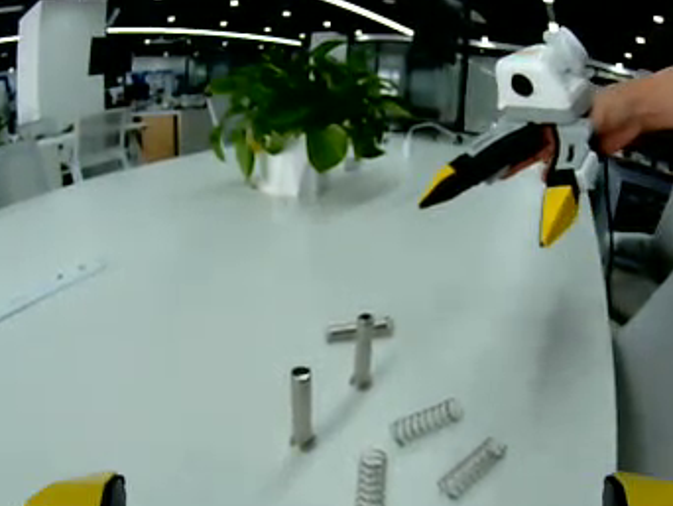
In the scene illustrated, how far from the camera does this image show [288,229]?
2.047ft

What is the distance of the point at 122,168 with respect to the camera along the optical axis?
2.952 metres

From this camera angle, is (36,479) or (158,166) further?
(158,166)

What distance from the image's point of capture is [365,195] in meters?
0.832

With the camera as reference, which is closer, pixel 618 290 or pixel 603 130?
pixel 603 130

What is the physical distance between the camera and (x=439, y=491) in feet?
0.688

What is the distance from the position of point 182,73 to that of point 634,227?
6.496 m

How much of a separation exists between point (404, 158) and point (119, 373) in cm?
118.8

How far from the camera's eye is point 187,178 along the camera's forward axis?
952 millimetres

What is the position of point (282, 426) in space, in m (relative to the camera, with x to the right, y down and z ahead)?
(-0.037, 0.113, 0.257)

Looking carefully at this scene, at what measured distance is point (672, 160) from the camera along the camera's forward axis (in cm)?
243.6

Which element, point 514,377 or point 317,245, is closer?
point 514,377

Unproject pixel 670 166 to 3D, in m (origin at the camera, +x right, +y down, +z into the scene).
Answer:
(2.575, -0.780, 2.454)

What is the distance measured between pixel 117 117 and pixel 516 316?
3.277 metres

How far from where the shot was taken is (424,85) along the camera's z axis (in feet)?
18.136

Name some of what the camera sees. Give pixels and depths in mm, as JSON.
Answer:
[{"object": "pins", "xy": [300, 408], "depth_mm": 226}]

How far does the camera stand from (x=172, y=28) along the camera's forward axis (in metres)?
5.686

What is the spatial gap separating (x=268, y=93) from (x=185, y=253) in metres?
0.331
